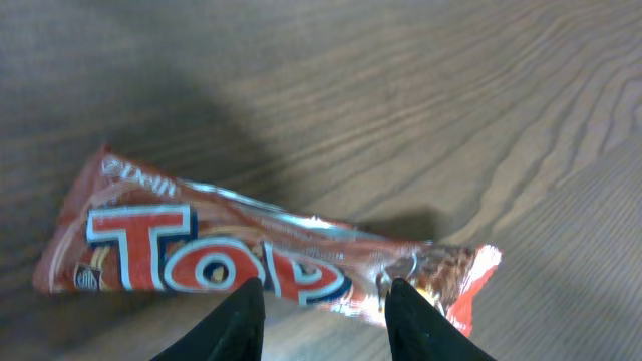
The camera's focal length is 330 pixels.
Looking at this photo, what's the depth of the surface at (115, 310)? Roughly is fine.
About 11 cm from the camera.
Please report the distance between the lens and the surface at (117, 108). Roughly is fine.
13 cm.
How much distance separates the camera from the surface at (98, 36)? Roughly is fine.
13 cm or so.
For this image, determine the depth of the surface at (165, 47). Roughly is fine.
14 cm or so.
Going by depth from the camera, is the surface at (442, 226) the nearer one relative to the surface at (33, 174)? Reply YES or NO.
NO
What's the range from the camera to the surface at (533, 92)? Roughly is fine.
About 24 cm from the camera.
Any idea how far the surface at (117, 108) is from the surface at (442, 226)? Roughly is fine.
approx 16 cm
